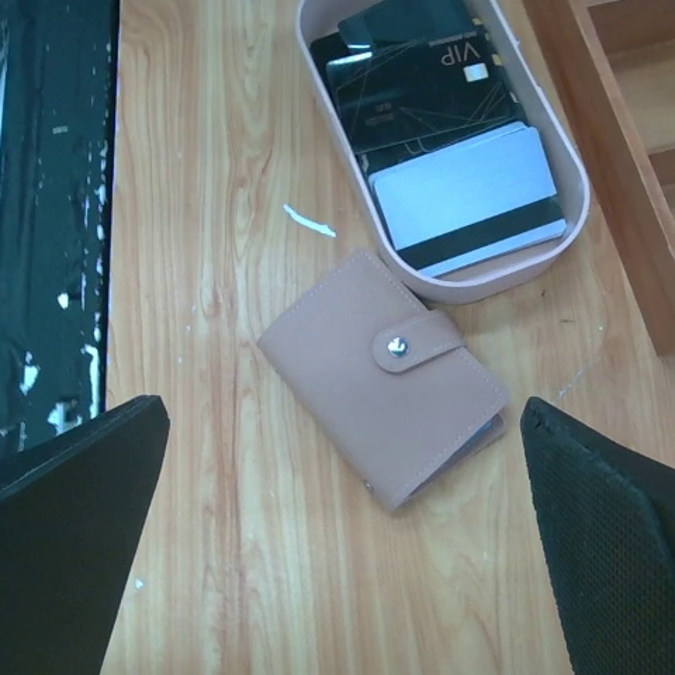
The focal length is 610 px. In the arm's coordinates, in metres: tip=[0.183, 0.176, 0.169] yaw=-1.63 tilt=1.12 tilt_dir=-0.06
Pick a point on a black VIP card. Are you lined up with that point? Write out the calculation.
Black VIP card: at (416, 90)
Spot straight below the gripper: (350, 450)
Offset right in the picture ≈ 0.034 m
Offset up in the picture ≈ 0.181 m
Picture right, in the arm's axes = (cos(yaw), sin(yaw)) = (cos(-1.63), sin(-1.63)) = (-0.059, -0.998)
Picture up, in the arm's axes = (-sin(yaw), cos(yaw)) = (0.998, -0.059)
Move = offset right × picture right + offset up × picture up = 0.034 × (-0.059, -0.998) + 0.181 × (0.998, -0.059) = (0.179, -0.045) m
Target = tip + move = (0.183, 0.176) + (0.179, -0.045) = (0.362, 0.131) m
Length of the move = √(0.179² + (-0.045)²) = 0.185 m
Lined up (within 0.02 m)? 0.185 ≥ 0.02, so no
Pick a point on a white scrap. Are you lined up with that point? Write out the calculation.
White scrap: at (310, 224)
Spot straight below the gripper: (350, 450)
Offset right in the picture ≈ -0.023 m
Offset up in the picture ≈ 0.122 m
Picture right, in the arm's axes = (cos(yaw), sin(yaw)) = (cos(-1.63), sin(-1.63)) = (-0.059, -0.998)
Picture up, in the arm's axes = (-sin(yaw), cos(yaw)) = (0.998, -0.059)
Move = offset right × picture right + offset up × picture up = -0.023 × (-0.059, -0.998) + 0.122 × (0.998, -0.059) = (0.123, 0.016) m
Target = tip + move = (0.183, 0.176) + (0.123, 0.016) = (0.306, 0.192) m
Length of the move = √(0.123² + 0.016²) = 0.124 m
Lined up (within 0.02 m)? 0.124 ≥ 0.02, so no
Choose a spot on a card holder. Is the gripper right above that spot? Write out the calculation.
Card holder: at (376, 364)
Spot straight below the gripper: (350, 450)
Offset right in the picture ≈ 0.013 m
Offset up in the picture ≈ 0.040 m
Picture right, in the arm's axes = (cos(yaw), sin(yaw)) = (cos(-1.63), sin(-1.63)) = (-0.059, -0.998)
Picture up, in the arm's axes = (-sin(yaw), cos(yaw)) = (0.998, -0.059)
Move = offset right × picture right + offset up × picture up = 0.013 × (-0.059, -0.998) + 0.040 × (0.998, -0.059) = (0.039, -0.015) m
Target = tip + move = (0.183, 0.176) + (0.039, -0.015) = (0.222, 0.161) m
Length of the move = √(0.039² + (-0.015)²) = 0.042 m
Lined up (within 0.02 m)? 0.042 ≥ 0.02, so no
